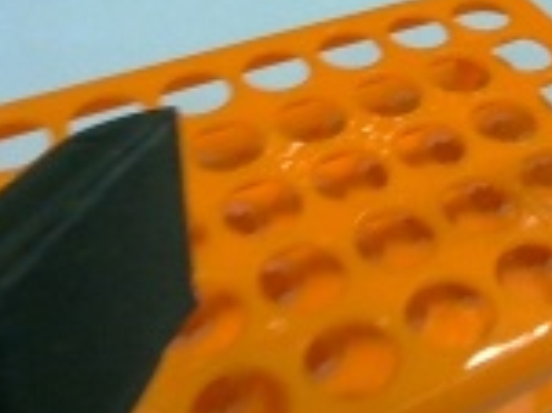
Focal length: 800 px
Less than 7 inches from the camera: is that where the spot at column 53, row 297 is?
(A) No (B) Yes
B
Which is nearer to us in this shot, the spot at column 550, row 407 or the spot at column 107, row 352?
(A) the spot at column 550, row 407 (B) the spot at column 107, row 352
B
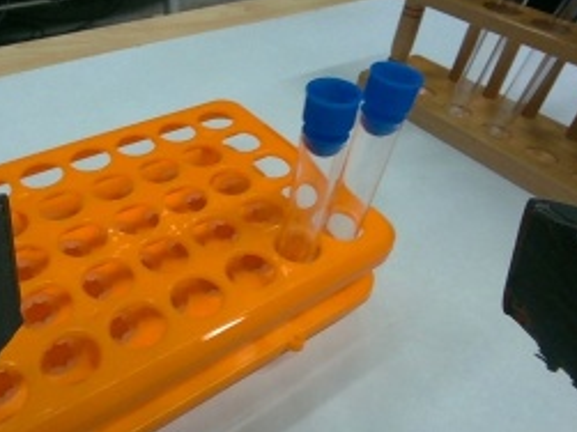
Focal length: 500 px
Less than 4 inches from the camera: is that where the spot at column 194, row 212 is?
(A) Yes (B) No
B
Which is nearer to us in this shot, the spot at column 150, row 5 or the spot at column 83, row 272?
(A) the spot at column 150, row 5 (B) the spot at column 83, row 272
B
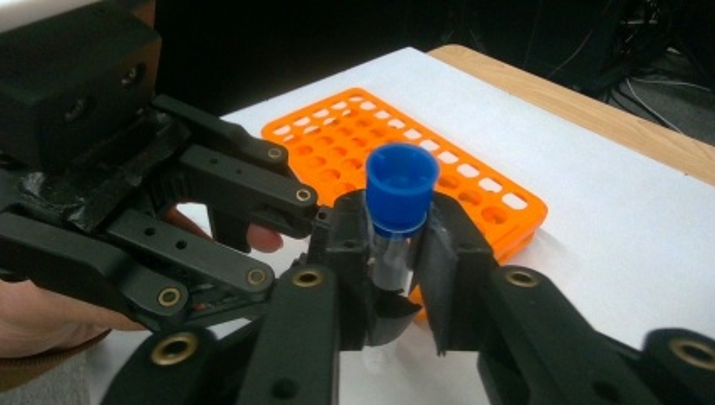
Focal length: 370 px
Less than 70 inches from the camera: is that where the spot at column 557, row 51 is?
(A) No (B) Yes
B
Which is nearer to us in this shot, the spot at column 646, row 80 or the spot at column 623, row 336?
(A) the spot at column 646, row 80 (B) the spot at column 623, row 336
B
